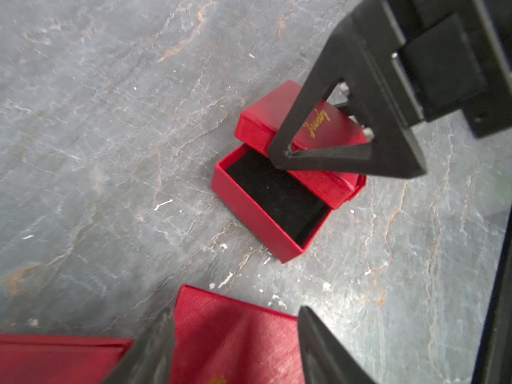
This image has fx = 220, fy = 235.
[request] Fingertips to the lid at (329, 129), what's the distance?
[reply] Around 13.0 cm
[request] Fingertips to the textured red box at (236, 338), what's the distance?
[reply] Around 2.9 cm
